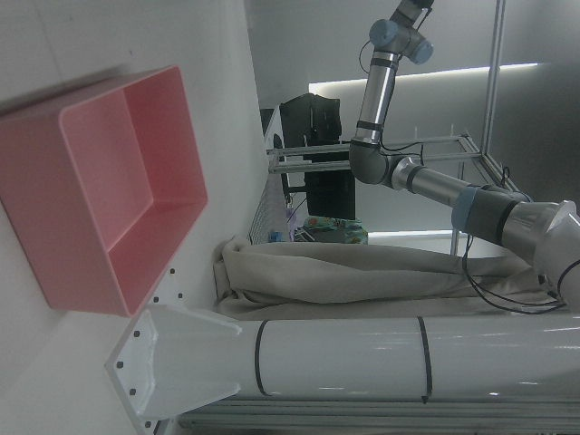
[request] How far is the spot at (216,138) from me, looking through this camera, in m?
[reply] 1.146 meters
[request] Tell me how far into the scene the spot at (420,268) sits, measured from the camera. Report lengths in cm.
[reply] 110.0 centimeters
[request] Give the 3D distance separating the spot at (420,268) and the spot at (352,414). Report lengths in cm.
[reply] 45.6 centimeters
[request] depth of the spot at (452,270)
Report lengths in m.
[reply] 1.098 meters
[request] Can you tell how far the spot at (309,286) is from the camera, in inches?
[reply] 40.6 inches
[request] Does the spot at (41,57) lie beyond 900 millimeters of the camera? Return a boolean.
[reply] False
